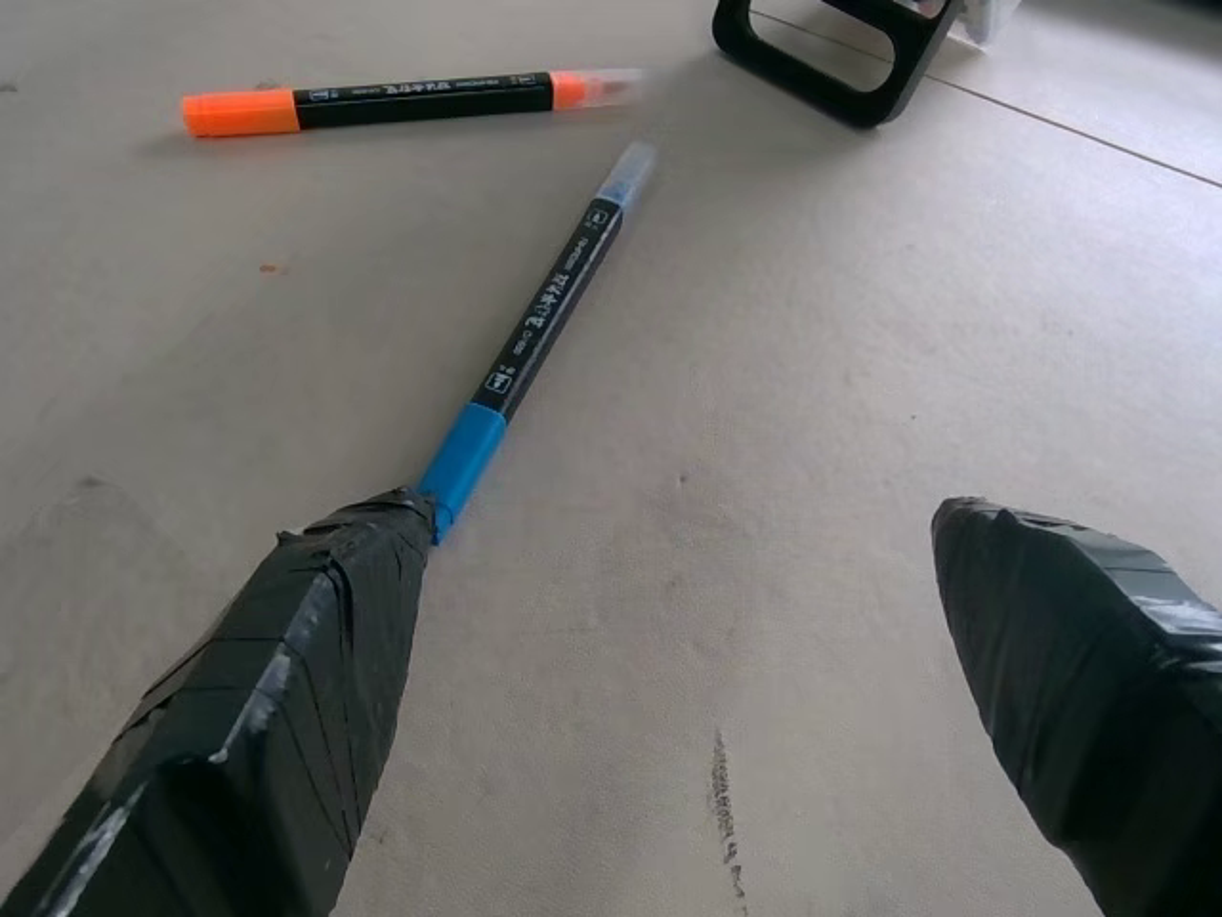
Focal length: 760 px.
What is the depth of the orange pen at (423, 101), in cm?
24.9
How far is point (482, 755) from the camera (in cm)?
14.0
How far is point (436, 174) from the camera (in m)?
0.233
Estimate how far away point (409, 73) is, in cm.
26.3
